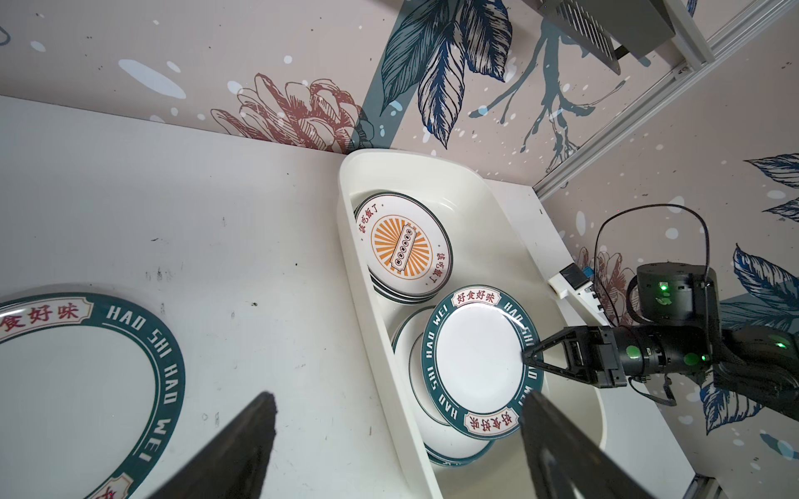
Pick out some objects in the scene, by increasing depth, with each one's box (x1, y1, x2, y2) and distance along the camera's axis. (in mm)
white plate with orange print: [355, 192, 452, 300], 460 mm
white plastic bin: [337, 150, 606, 499], 549 mm

